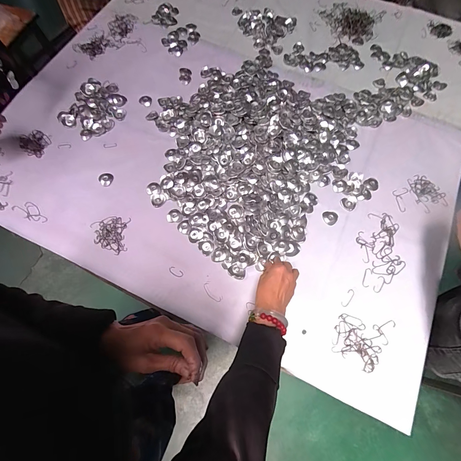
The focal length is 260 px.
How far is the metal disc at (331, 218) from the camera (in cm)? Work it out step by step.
Edges: (322, 217), (338, 217)
Physical span: about 3.9 cm
Apparent span = 338 - 322 = 16 px
Depth = focal length * physical span / apparent span = 260 * 3.9 / 16 = 63.4 cm
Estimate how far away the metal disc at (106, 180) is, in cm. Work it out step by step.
Edges: (98, 179), (113, 179)
Physical span: about 4.0 cm
Apparent span = 113 - 98 = 15 px
Depth = focal length * physical span / apparent span = 260 * 4.0 / 15 = 69.3 cm
